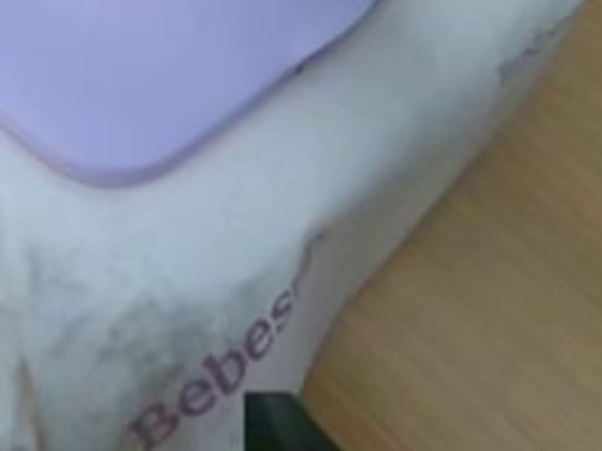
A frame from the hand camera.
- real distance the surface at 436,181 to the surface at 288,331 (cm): 6
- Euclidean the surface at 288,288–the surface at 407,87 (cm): 5
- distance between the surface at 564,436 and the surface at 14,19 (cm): 15
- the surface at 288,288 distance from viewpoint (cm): 15
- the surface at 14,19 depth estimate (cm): 14
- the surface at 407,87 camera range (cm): 17
